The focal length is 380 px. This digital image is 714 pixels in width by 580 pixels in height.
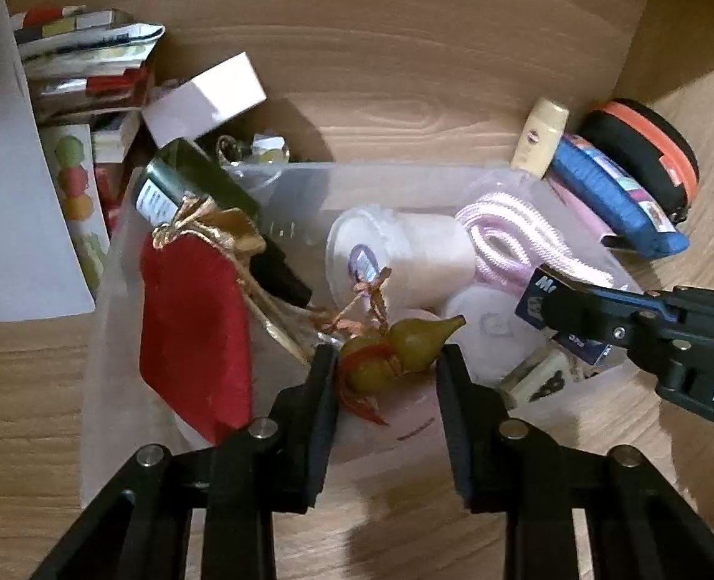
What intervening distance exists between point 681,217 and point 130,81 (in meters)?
0.478

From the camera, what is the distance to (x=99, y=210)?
0.568 feet

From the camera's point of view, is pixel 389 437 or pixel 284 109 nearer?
pixel 389 437

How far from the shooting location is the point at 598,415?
198 mm

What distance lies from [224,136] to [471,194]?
0.162 meters

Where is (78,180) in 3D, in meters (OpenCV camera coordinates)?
(-0.149, -0.053, 0.157)

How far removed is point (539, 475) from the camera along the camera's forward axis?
6.1 cm

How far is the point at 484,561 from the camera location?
13.8 cm

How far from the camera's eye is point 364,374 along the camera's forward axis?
4.15 inches

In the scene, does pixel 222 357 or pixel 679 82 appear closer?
pixel 222 357

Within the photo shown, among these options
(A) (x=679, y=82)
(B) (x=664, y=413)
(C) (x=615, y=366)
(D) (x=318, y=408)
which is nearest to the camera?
(D) (x=318, y=408)

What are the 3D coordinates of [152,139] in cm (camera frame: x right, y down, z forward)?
(-12.6, -8.7, 19.5)

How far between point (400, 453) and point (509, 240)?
0.149 meters

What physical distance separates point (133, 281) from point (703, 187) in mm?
505

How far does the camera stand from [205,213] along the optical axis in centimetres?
11.3

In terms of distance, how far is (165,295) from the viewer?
104 mm

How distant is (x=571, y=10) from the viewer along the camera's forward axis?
268mm

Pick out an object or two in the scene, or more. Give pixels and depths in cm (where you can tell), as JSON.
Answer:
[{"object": "small olive-green gourd charm", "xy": [400, 350], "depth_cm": 10.8}, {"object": "clear plastic bin", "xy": [98, 356]}]
